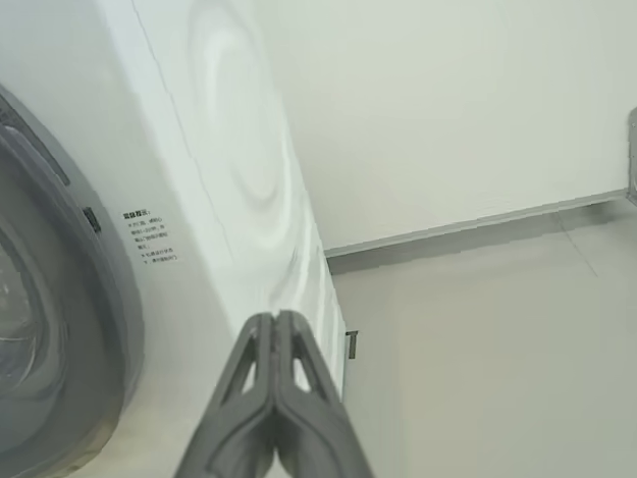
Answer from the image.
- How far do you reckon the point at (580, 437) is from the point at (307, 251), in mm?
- approximately 413 millimetres
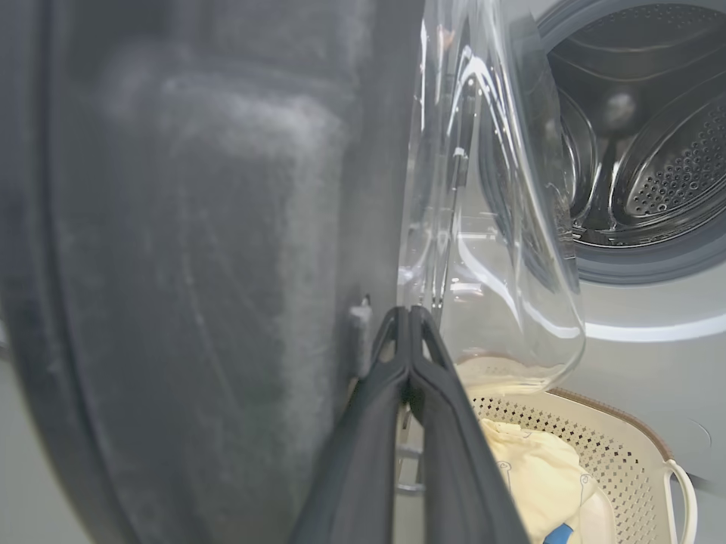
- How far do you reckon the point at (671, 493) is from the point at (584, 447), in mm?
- approximately 129 millimetres
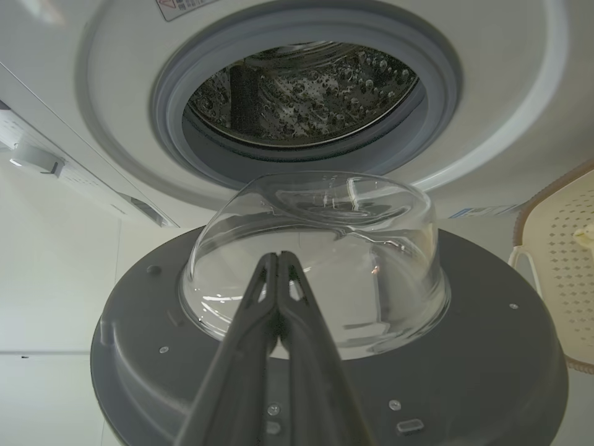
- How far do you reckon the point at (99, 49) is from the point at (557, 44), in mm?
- approximately 357 millimetres
